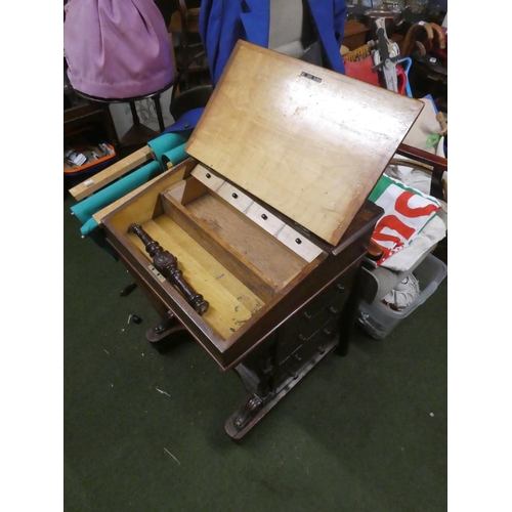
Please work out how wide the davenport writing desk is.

53cm

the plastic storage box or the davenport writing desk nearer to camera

the davenport writing desk

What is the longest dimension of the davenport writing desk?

88cm

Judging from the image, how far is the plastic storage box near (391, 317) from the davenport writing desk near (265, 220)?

70cm

